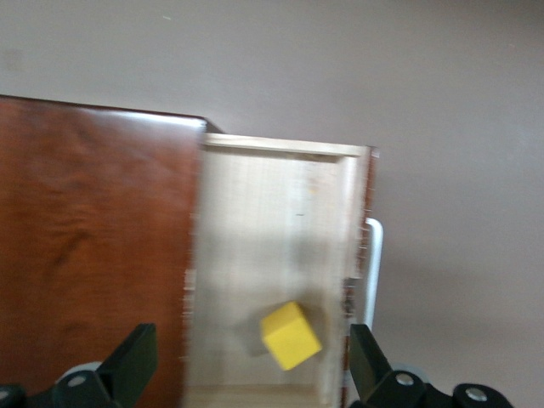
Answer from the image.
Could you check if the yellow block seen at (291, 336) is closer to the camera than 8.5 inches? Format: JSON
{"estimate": false}
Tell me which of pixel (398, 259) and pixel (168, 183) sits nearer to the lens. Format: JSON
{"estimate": "pixel (168, 183)"}
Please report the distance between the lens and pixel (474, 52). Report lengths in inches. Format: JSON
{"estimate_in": 19.5}
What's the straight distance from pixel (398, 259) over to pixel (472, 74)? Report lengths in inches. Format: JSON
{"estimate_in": 12.1}
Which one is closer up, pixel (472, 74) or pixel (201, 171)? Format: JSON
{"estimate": "pixel (201, 171)"}
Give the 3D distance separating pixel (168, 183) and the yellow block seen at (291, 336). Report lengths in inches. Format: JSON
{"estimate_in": 8.6}
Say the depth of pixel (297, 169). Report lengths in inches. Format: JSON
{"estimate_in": 15.6}
